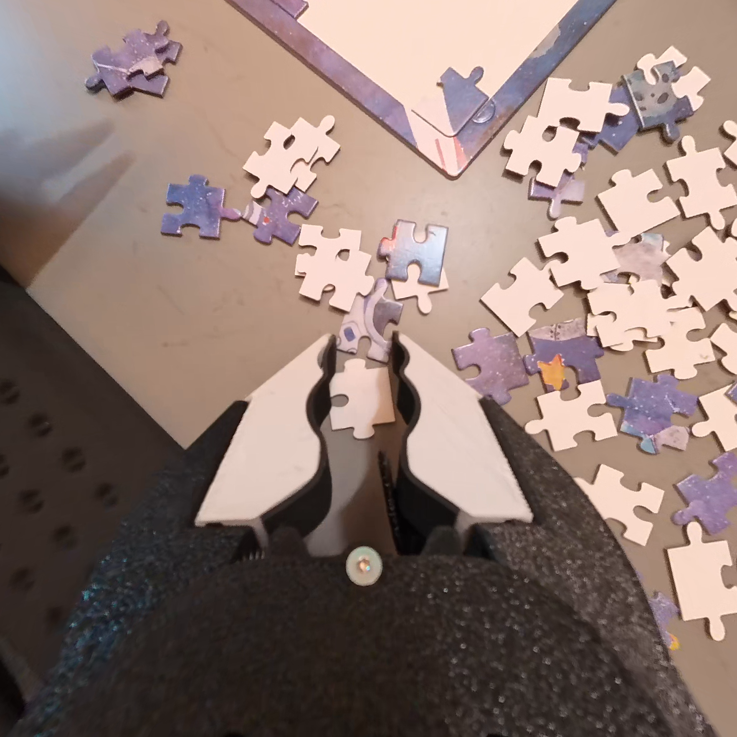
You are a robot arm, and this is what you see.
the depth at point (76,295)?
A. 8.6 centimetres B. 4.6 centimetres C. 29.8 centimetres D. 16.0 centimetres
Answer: D
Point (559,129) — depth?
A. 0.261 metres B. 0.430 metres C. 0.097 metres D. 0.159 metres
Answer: D
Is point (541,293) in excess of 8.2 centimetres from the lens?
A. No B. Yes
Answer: B
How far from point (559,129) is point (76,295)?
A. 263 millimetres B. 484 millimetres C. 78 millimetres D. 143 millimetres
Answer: A
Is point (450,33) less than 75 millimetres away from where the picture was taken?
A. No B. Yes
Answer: A
